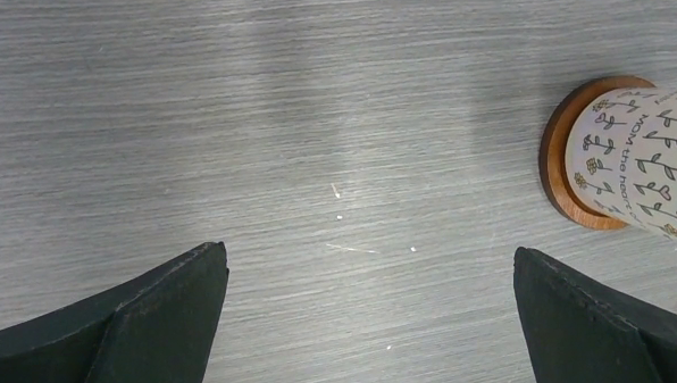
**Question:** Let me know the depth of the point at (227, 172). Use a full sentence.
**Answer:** The point at (227, 172) appears at a camera distance of 30.3cm.

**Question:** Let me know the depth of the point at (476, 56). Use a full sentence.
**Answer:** The point at (476, 56) appears at a camera distance of 31.1cm.

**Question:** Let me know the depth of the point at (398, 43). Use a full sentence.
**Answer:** The point at (398, 43) appears at a camera distance of 30.2cm.

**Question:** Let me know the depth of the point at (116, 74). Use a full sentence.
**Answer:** The point at (116, 74) appears at a camera distance of 28.3cm.

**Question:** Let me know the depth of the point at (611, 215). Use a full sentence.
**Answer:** The point at (611, 215) appears at a camera distance of 30.5cm.

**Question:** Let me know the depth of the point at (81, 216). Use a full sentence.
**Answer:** The point at (81, 216) appears at a camera distance of 29.6cm.

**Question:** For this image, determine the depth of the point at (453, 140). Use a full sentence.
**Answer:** The point at (453, 140) appears at a camera distance of 32.0cm.

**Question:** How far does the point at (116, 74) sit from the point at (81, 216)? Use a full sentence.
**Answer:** The straight-line distance between the point at (81, 216) and the point at (116, 74) is 8.5cm.

